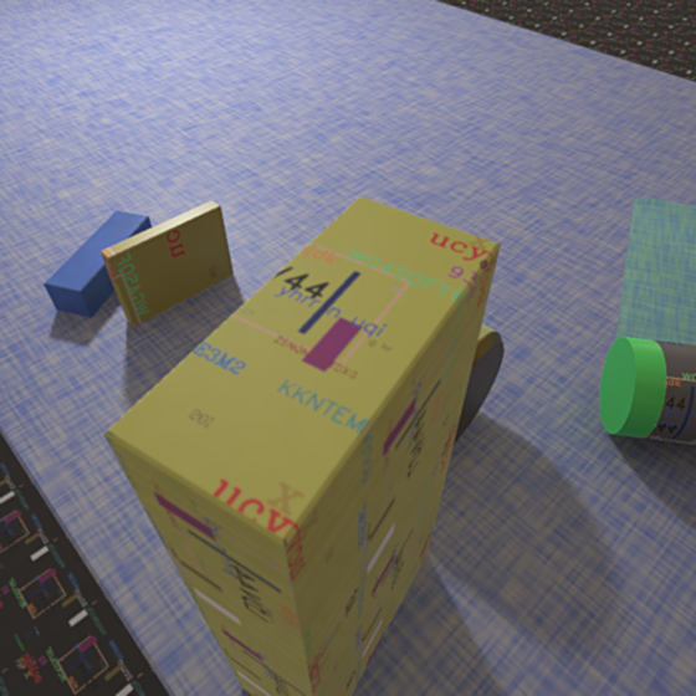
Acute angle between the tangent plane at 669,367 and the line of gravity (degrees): 76 degrees
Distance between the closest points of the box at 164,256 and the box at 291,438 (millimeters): 198 millimetres
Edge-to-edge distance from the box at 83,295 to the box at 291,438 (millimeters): 228 millimetres
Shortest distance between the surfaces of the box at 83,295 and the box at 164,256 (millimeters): 24 millimetres
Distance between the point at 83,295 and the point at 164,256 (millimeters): 61 millimetres
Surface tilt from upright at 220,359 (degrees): 90 degrees
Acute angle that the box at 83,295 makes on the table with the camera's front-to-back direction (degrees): 16 degrees
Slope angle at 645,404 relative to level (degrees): 59 degrees
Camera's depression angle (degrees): 47 degrees
